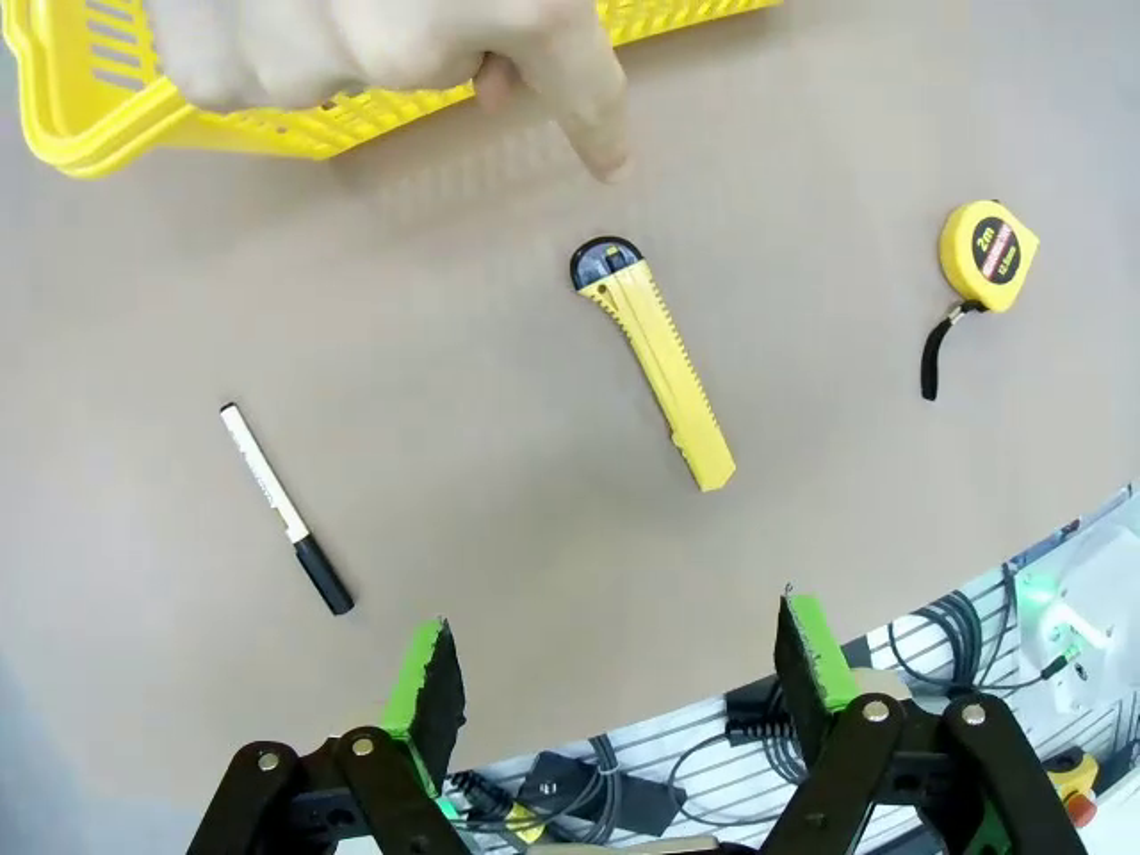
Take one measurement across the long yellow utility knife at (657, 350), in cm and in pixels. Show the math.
True size ≈ 14.1 cm
Opposite edges: (589, 241), (733, 471)
Apparent size = √((733 − 589)² + (471 − 241)²) = 271 px
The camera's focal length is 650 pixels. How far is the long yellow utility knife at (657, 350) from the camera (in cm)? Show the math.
Distance = focal length × true size / apparent size = 650 × 14.1 / 271 = 33.8 cm
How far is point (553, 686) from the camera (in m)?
0.369
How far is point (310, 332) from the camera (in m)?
0.331
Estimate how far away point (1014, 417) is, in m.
0.338
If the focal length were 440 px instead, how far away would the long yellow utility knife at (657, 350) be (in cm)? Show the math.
Distance = focal length × true size / apparent size = 440 × 14.1 / 271 = 22.9 cm
